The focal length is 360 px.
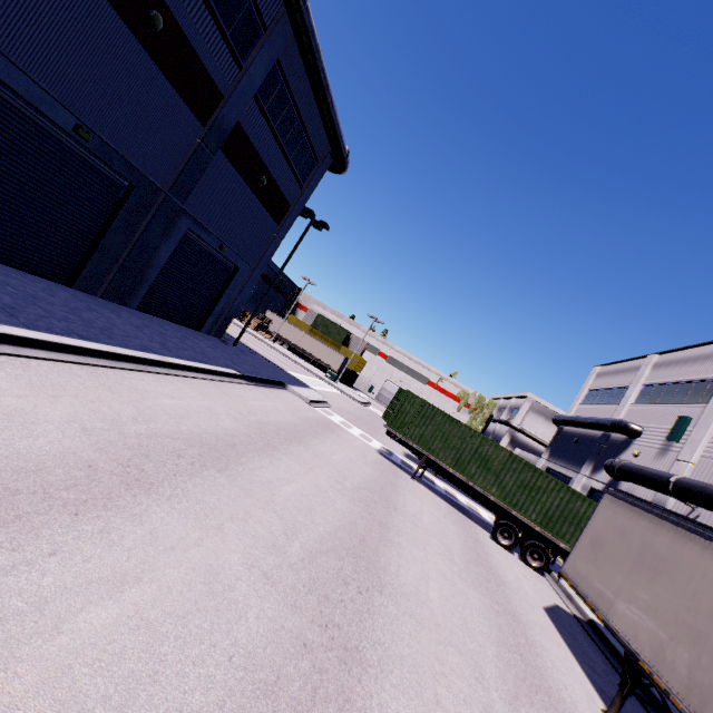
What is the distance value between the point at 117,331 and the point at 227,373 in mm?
4497

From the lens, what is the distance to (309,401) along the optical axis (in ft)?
67.1

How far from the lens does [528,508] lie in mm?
15148

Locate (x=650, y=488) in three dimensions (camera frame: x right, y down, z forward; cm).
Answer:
(1418, 638, 1722)

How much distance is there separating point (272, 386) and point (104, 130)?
476 inches

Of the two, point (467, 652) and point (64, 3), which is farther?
point (64, 3)

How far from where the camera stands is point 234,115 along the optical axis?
14898 mm

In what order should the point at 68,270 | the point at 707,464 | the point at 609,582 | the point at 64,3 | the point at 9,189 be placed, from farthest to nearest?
the point at 707,464 → the point at 68,270 → the point at 9,189 → the point at 64,3 → the point at 609,582

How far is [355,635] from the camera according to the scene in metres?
4.92

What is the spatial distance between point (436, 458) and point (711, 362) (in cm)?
1690

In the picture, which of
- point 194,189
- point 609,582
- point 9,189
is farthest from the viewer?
point 194,189

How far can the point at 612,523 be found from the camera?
30.5ft

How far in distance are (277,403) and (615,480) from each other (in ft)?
69.0

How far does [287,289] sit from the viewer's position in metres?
68.9

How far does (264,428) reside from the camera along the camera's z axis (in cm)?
1140

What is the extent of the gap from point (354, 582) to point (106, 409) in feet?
18.3

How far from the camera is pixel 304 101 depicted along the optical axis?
18.4m

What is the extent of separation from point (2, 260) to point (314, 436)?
11.6 m

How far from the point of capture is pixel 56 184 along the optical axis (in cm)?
1123

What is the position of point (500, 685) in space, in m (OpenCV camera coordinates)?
(2.33, 5.32, 5.76)

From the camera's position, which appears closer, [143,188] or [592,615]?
[592,615]

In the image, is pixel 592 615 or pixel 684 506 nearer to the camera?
pixel 592 615

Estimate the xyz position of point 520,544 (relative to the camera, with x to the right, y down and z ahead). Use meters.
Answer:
(7.50, 8.57, 16.28)
